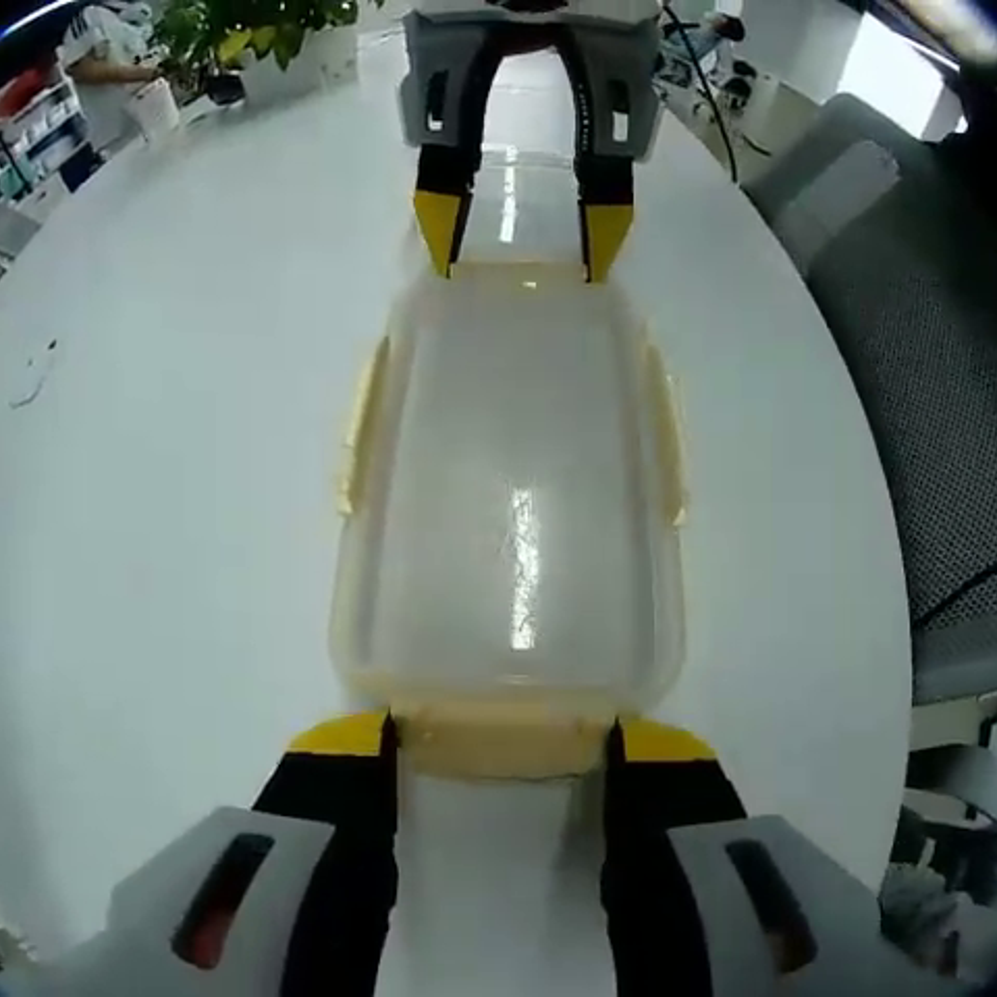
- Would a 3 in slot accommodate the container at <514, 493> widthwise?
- nope
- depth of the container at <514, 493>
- 6.4 in
